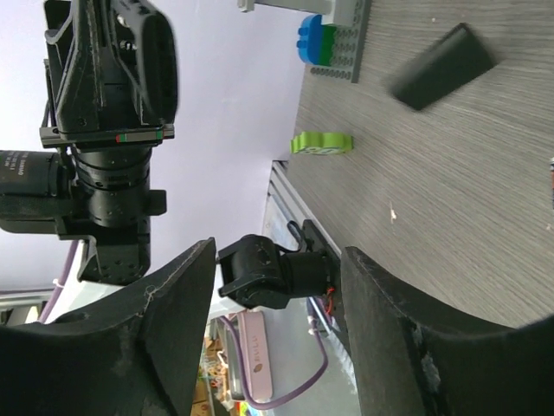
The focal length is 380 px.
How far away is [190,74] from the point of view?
0.64m

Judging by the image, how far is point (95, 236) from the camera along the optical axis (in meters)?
0.32

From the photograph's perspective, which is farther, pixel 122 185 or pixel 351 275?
pixel 122 185

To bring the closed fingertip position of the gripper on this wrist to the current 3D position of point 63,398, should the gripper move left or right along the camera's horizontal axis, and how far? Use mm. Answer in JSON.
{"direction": "left", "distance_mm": 30}

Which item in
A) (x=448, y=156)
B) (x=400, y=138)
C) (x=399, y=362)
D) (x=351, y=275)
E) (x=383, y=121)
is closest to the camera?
(x=399, y=362)

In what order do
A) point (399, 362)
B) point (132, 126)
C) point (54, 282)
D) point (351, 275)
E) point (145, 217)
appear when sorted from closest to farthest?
1. point (399, 362)
2. point (351, 275)
3. point (132, 126)
4. point (145, 217)
5. point (54, 282)

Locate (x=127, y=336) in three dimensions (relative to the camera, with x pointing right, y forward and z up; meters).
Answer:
(-0.026, 0.067, -0.023)

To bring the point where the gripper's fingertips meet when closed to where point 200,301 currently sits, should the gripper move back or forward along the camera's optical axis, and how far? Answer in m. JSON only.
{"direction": "back", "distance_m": 0.028}

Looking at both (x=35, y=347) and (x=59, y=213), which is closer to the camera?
(x=35, y=347)

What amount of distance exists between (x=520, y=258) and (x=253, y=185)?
1.908 feet

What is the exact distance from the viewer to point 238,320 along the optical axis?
0.84 metres

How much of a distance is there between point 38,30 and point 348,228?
0.53 meters

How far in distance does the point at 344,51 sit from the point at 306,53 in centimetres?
5.4

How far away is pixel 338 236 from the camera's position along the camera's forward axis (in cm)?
51.1

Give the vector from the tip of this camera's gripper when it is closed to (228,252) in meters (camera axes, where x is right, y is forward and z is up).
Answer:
(-0.061, 0.330, -0.039)

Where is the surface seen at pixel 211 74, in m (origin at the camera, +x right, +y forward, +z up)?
(-0.114, 0.654, 0.233)

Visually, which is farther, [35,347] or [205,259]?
[205,259]

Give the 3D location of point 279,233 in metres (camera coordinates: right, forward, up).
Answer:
(0.005, 0.730, -0.050)

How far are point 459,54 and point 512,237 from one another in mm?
140

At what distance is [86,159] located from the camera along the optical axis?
10.58 inches

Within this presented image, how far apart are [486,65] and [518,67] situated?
0.02 metres

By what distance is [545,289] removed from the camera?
23.9cm

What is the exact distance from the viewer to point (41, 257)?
0.73m

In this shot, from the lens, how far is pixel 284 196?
0.71 metres

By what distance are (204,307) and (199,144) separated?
0.61 m

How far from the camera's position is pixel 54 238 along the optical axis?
720 millimetres

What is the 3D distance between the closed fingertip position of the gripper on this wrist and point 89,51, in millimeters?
142
